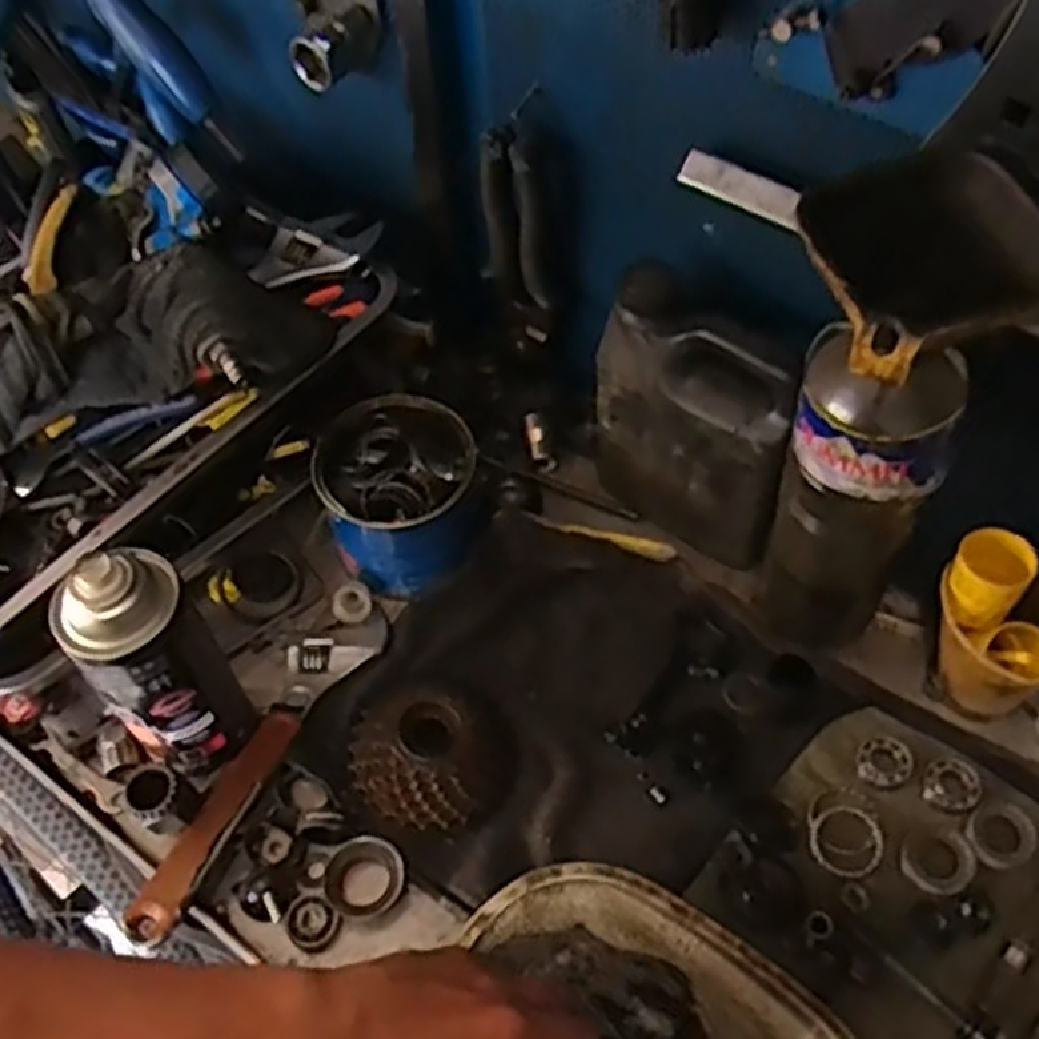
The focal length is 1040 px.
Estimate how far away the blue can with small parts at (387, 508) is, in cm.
67.6
